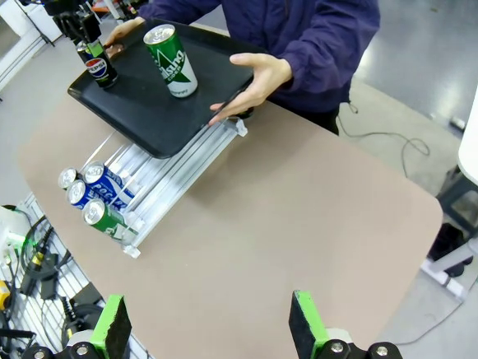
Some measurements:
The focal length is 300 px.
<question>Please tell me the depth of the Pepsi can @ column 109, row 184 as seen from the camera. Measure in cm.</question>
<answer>around 58.6 cm</answer>
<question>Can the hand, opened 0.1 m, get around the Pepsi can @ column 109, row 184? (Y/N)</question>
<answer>Y</answer>
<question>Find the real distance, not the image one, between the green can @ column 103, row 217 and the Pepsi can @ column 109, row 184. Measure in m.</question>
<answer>around 0.093 m</answer>
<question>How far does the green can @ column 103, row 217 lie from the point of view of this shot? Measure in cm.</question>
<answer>around 52.1 cm</answer>
